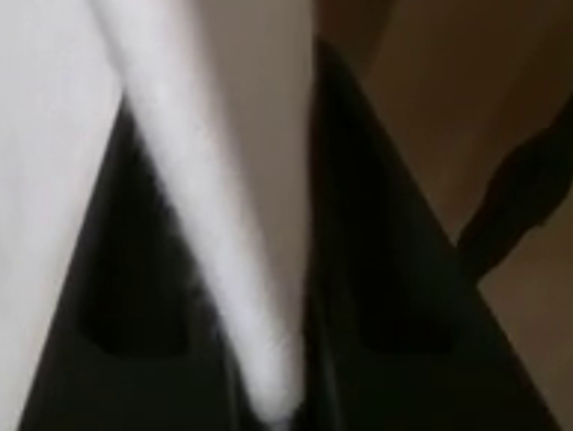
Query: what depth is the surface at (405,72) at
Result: ~0.911 m.
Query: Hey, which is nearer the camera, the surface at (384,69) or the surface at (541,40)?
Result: The surface at (541,40).
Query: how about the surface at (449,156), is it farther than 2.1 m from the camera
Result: Nope.
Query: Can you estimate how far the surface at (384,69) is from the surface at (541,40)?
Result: ~0.183 m.
